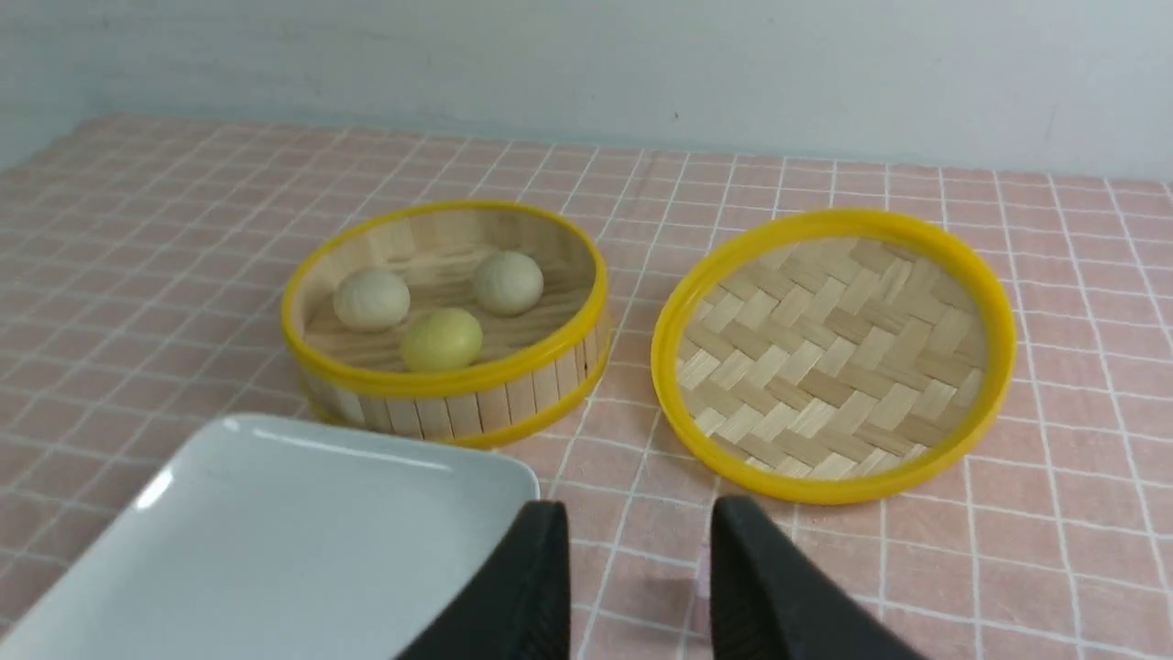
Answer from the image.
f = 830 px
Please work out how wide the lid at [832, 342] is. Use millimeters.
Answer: 221 mm wide.
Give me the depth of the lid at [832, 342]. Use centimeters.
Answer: That's 55.7 cm.
